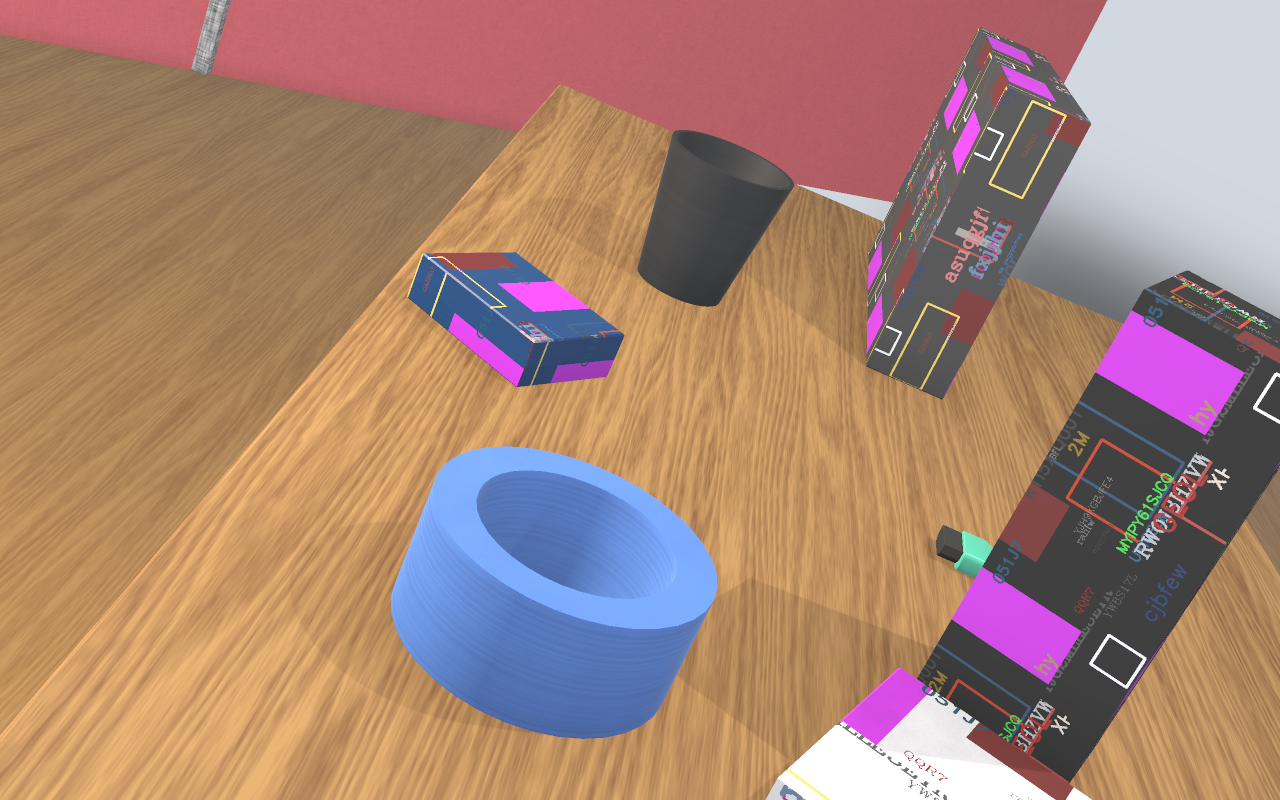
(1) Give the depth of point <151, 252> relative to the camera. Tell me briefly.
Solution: Its depth is about 283.0cm.
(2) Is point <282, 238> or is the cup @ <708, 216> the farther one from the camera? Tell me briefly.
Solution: I think point <282, 238>.
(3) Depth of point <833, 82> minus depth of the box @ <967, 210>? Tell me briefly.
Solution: The gap is 421.9cm.
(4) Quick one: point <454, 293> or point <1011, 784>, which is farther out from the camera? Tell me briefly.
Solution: The more distant is point <454, 293>.
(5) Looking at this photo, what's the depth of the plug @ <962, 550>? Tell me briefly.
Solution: I'd estimate 72.8cm.
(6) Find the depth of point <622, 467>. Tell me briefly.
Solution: Close to 68.8cm.
